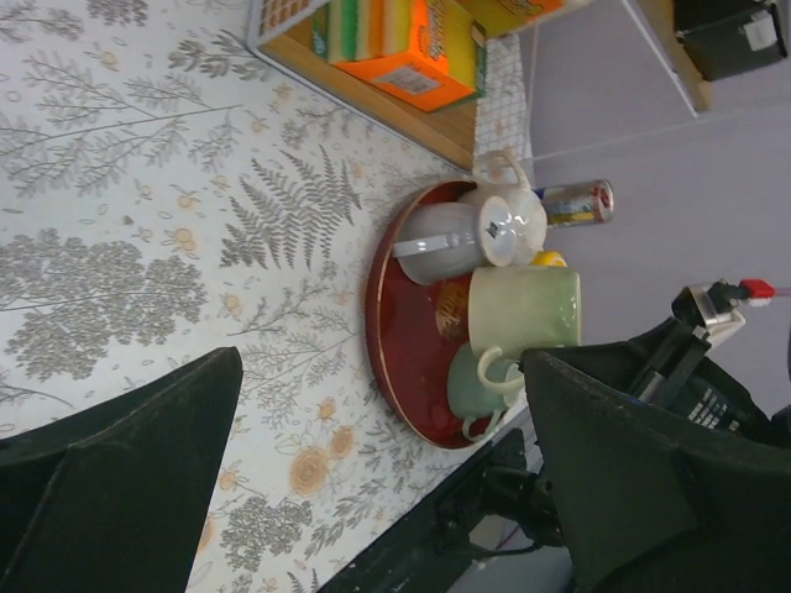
> To drag the mug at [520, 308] away from the centre of the photo, which way should it be pulled, left or right?
Right
> Which vertical line of a 3x3 composition grid lies closer to the mug: left or right?
Right
